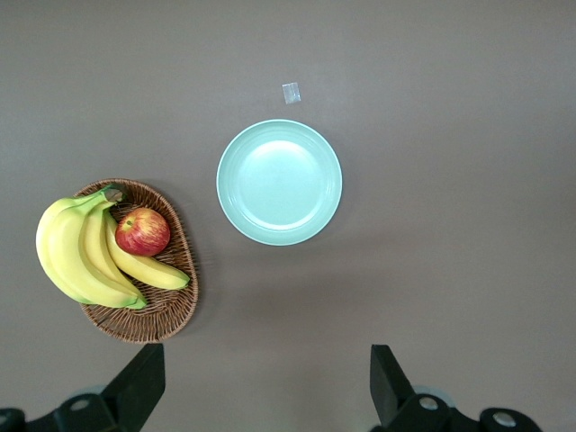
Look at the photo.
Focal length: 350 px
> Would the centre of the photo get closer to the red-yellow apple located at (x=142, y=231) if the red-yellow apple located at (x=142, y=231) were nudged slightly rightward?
Yes.
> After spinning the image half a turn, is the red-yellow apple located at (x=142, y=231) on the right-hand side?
Yes.
